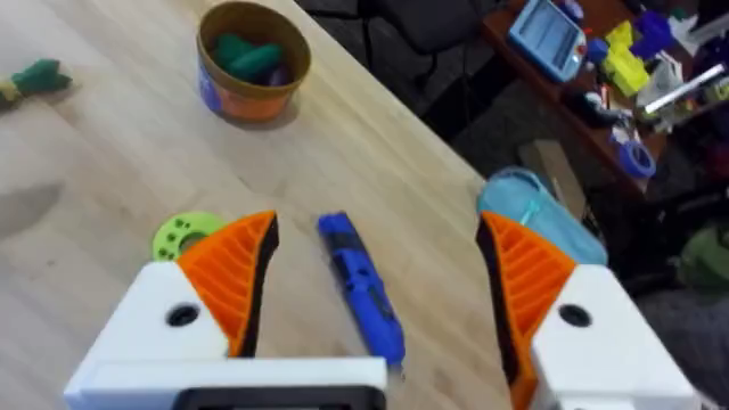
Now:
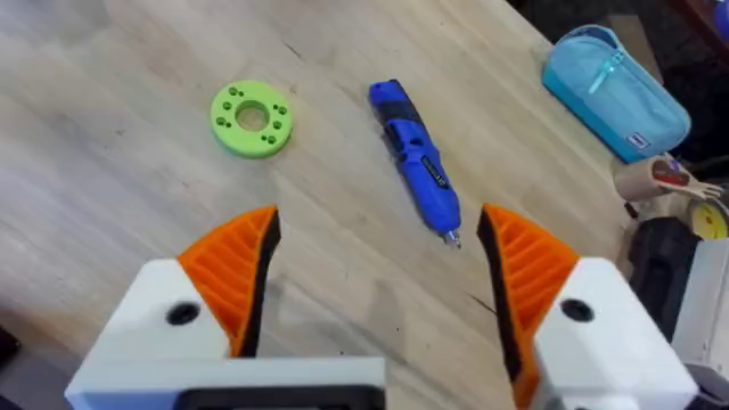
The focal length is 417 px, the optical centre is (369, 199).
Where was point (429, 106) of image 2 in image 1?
[374, 236]
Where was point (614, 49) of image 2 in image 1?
[537, 191]
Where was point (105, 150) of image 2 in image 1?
[31, 284]
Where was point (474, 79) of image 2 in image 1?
[416, 210]
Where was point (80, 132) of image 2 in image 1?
[6, 265]
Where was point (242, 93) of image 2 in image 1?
[188, 225]
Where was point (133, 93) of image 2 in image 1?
[74, 223]
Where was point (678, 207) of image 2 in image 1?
hidden
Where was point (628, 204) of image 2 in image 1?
hidden
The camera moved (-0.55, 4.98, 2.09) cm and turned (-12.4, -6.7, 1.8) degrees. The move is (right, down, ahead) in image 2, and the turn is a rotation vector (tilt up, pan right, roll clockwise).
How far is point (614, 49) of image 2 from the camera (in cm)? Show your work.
In image 1: (537, 191)
Lens distortion: small
Corrected for the turn = (537, 191) rotated by (12.4, 6.7, -1.8) degrees = (601, 89)
Shift in y = 89 - 49 = 40 px
Pixels from centre = 89 - 199 = -110 px
Depth = (focal length * move down - pixels from centre * move ahead) / shift = (417 * 4.98 - (-110) * 2.09) / 40 = (2076.66 - (-229.9)) / 40 = 2306.56 / 40 = 57.7 cm
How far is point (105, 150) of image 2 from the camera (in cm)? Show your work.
In image 1: (31, 284)
Lens distortion: small
Corrected for the turn = (31, 284) rotated by (12.4, 6.7, -1.8) degrees = (112, 198)
Shift in y = 198 - 150 = 48 px
Pixels from centre = 198 - 199 = -1 px
Depth = (focal length * move down - pixels from centre * move ahead) / shift = (417 * 4.98 - (-1) * 2.09) / 48 = (2076.66 - (-2.09)) / 48 = 2078.75 / 48 = 43.3 cm
